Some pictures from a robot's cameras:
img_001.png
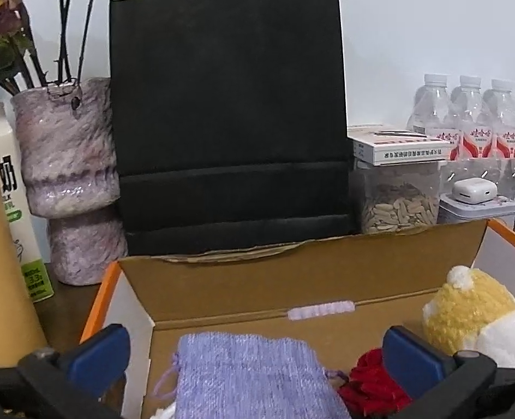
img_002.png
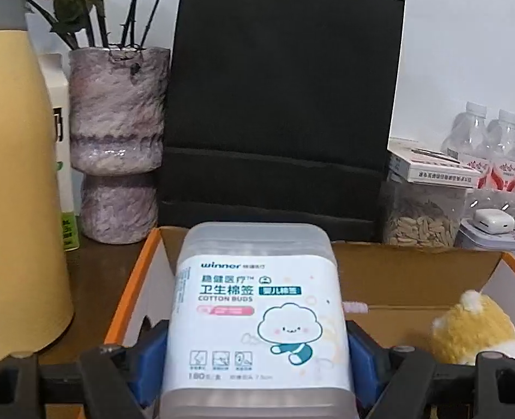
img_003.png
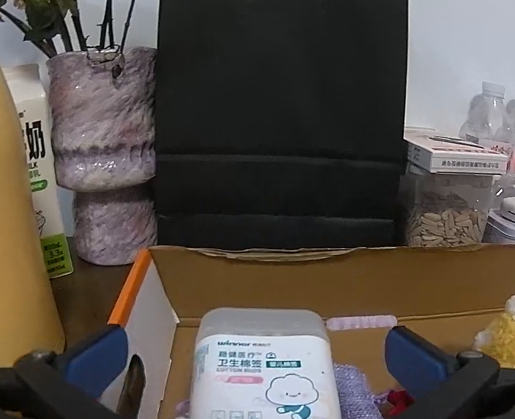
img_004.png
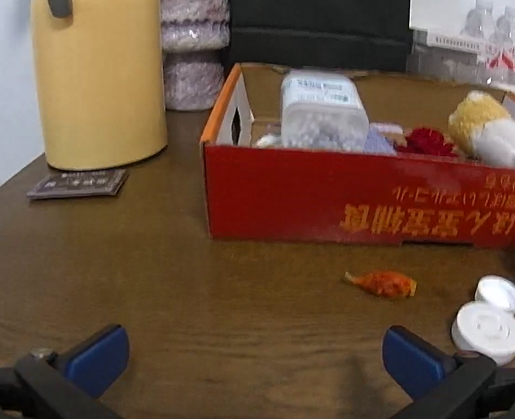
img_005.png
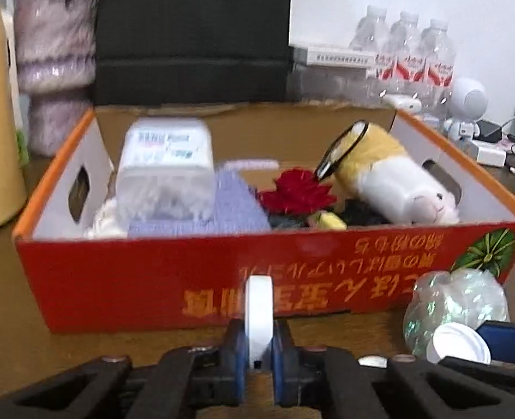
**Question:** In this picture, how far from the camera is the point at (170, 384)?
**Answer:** The depth is 8 centimeters.

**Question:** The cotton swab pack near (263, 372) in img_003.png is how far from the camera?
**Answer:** That's 16 centimeters.

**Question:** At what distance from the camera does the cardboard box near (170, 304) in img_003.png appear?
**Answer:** Around 29 centimeters.

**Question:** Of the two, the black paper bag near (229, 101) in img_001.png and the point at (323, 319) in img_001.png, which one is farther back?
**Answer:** Looks like the black paper bag near (229, 101) in img_001.png.

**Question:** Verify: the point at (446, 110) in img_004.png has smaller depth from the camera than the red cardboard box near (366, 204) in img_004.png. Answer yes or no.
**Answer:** no

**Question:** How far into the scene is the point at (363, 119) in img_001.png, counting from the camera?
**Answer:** Maybe 55 centimeters.

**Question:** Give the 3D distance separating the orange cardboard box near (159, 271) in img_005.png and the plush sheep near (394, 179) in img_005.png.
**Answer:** My estimate is 18 centimeters.

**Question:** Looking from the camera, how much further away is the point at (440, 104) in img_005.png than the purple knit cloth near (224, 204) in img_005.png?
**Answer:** Just about 36 centimeters.

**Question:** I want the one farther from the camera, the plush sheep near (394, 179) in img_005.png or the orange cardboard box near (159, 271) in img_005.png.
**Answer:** the plush sheep

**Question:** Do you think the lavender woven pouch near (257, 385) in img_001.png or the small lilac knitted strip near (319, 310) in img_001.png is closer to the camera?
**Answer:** Closer: the lavender woven pouch

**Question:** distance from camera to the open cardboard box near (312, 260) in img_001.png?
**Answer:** It's 32 centimeters away.

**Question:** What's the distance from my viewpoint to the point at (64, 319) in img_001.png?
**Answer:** About 38 centimeters from the camera.

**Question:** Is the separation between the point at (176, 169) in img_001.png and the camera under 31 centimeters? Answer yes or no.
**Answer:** no

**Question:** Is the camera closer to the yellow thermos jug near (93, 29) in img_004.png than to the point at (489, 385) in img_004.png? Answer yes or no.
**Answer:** no

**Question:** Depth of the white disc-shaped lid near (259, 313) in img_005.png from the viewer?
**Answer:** I'd estimate 13 centimeters.

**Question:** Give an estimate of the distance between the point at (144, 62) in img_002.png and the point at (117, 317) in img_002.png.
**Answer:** It's about 30 centimeters.

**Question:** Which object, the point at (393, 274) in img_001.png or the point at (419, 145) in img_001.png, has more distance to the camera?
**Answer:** The point at (419, 145) in img_001.png is the farther one.

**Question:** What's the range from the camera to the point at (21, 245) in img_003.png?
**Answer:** 24 centimeters from the camera.

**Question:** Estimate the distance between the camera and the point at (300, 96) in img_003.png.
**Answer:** The point at (300, 96) in img_003.png sits about 39 centimeters away.

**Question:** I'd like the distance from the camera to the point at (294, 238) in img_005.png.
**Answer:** 20 centimeters.

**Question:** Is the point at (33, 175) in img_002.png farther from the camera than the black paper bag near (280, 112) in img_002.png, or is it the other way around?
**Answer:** The black paper bag near (280, 112) in img_002.png, by depth.

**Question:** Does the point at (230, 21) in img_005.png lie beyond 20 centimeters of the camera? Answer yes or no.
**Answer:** yes

